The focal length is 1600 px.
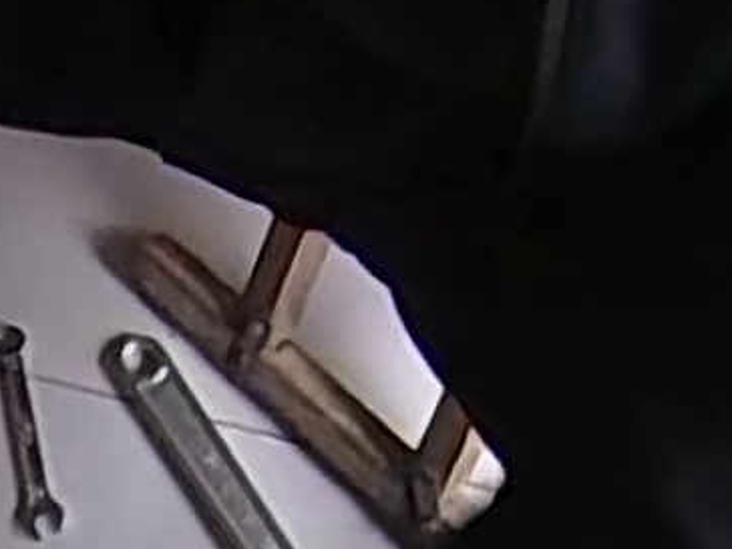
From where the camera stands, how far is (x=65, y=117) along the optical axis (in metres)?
0.606

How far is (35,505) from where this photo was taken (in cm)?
85.2

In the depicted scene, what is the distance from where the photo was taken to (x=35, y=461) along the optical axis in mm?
860

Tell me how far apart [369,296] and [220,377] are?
0.099 m

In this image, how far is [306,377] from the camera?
86.7 cm

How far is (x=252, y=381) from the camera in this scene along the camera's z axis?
0.858 meters

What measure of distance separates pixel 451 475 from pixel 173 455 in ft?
0.489

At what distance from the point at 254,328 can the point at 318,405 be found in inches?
2.11

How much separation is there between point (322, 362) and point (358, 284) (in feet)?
0.174

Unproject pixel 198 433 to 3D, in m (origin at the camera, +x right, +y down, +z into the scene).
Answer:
(-0.090, 0.085, 0.853)

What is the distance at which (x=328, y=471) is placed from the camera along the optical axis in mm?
843

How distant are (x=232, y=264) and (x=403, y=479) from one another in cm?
15.5

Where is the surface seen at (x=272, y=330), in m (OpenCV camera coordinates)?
(-0.051, 0.031, 0.874)

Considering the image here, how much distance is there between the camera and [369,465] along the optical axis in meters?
0.836

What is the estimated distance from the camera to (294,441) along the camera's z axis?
0.855 m

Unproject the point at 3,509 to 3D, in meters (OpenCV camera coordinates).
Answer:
(-0.196, 0.127, 0.853)

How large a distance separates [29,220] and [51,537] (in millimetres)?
176

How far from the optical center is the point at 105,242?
2.913 ft
